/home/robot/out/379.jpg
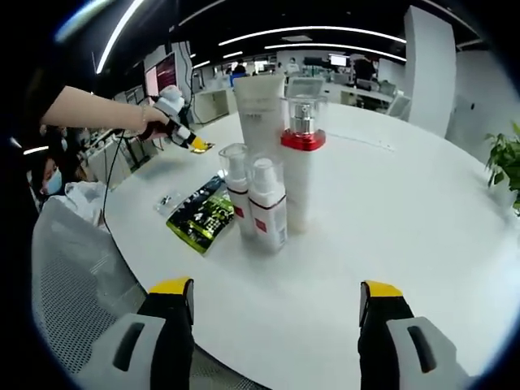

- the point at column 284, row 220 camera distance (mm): 181
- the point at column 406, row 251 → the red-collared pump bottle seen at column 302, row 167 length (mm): 195
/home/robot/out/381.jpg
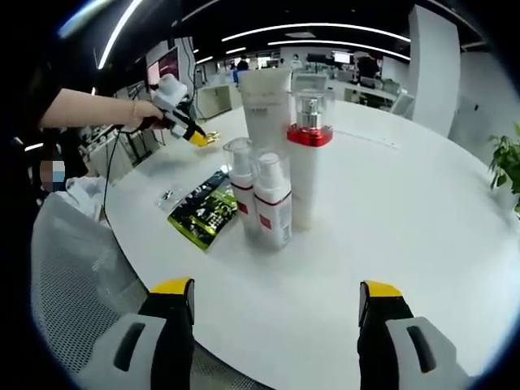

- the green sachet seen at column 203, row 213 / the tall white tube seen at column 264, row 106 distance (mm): 181
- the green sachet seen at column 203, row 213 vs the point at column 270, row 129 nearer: point at column 270, row 129
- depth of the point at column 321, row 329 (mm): 131
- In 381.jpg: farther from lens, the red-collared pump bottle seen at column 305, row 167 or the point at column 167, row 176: point at column 167, row 176
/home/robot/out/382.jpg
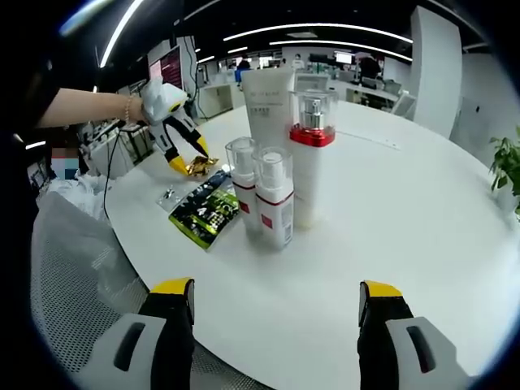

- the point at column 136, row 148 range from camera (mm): 1279
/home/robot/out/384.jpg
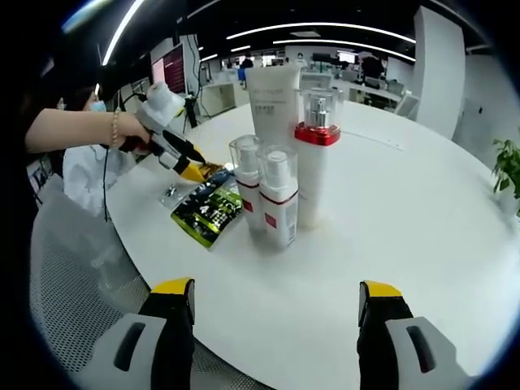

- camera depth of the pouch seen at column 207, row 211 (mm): 250
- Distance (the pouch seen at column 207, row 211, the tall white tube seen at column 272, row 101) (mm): 182
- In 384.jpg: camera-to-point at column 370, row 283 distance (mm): 87
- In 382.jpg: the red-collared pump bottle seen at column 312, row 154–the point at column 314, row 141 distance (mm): 13
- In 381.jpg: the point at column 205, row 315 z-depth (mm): 147
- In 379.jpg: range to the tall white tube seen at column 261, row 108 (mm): 155
